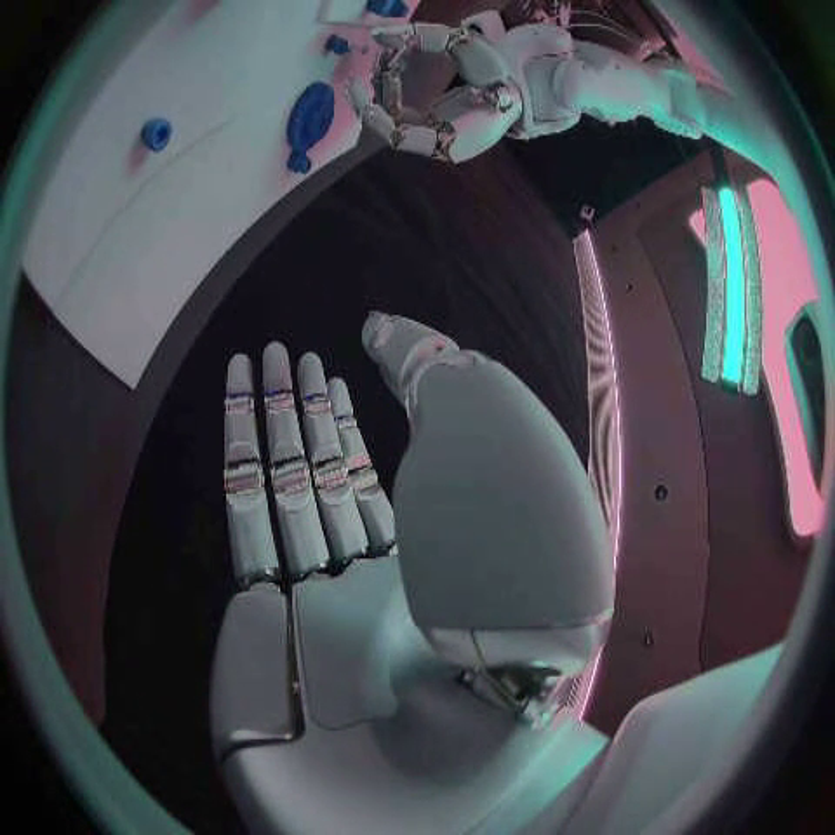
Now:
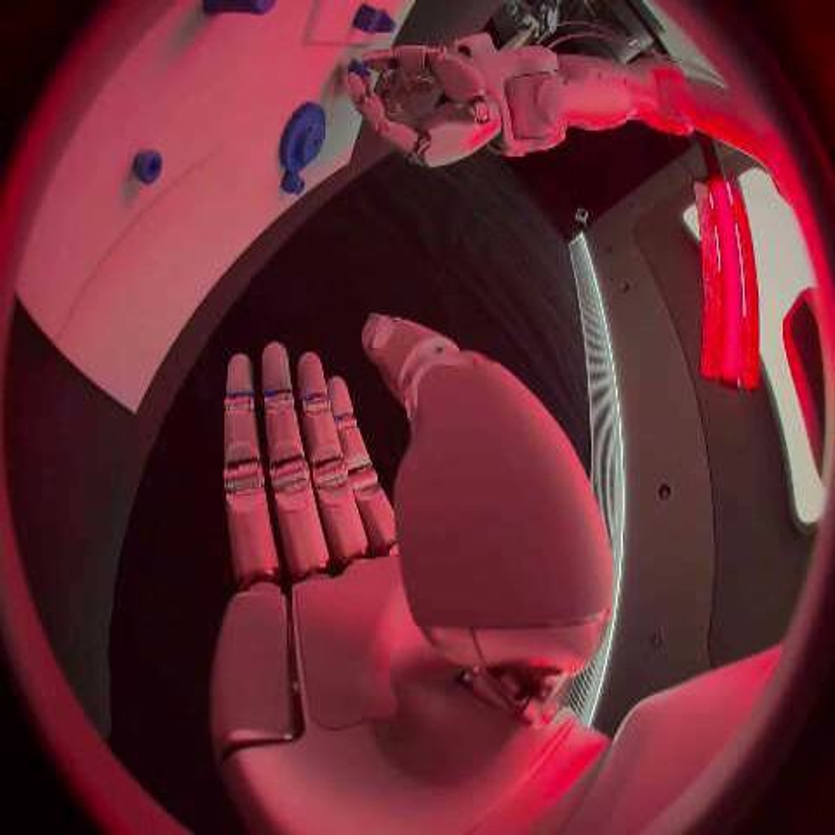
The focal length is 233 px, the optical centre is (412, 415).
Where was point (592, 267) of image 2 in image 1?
[596, 265]
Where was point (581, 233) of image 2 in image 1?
[587, 231]
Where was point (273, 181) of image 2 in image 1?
[280, 160]
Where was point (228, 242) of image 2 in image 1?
[231, 220]
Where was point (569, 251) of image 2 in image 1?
[574, 248]
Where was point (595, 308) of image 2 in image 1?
[598, 308]
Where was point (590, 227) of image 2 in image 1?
[596, 225]
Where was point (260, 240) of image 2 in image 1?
[263, 221]
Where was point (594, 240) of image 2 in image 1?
[599, 239]
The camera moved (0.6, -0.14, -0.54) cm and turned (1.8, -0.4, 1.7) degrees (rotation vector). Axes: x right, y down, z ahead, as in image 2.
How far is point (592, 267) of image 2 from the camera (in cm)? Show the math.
Same point in image 1: (596, 265)
Lens distortion: too large to triangulate
Depth ~ 183.8 cm
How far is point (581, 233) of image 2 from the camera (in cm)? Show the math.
Same point in image 1: (587, 231)
Lens distortion: too large to triangulate
Depth ~ 198.6 cm
